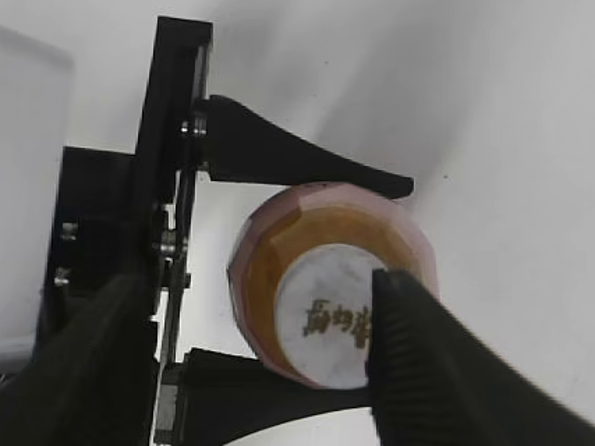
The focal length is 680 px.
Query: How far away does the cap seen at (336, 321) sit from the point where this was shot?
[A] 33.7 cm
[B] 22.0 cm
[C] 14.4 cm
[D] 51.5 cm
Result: [C] 14.4 cm
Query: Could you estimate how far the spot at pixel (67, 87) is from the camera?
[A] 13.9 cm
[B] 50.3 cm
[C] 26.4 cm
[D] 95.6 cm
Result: [A] 13.9 cm
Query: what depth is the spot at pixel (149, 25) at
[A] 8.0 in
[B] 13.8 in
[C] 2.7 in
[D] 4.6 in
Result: [B] 13.8 in
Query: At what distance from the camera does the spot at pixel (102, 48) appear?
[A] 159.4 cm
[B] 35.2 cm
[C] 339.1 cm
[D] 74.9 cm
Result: [B] 35.2 cm
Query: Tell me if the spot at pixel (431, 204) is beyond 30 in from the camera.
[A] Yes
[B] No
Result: [B] No
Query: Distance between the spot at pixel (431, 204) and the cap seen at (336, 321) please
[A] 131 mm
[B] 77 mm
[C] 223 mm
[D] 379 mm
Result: [C] 223 mm
